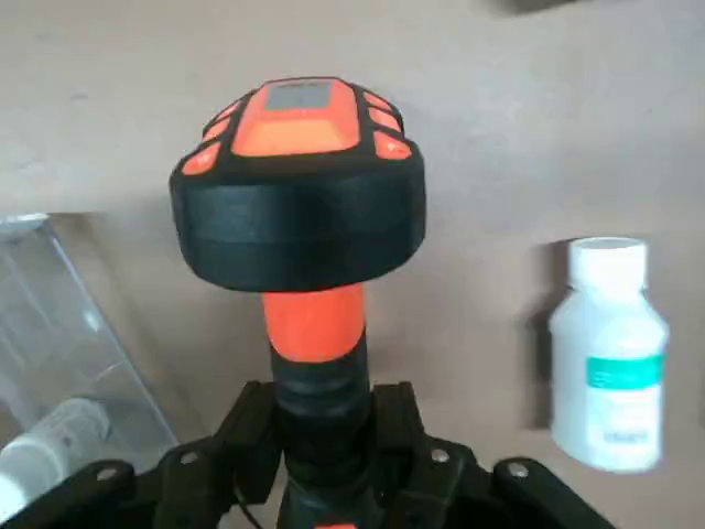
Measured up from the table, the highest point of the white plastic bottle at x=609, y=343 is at 0.04 m.
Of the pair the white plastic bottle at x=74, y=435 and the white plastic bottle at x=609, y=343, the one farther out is the white plastic bottle at x=74, y=435.
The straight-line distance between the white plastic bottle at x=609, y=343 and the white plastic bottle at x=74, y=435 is 0.25 m.
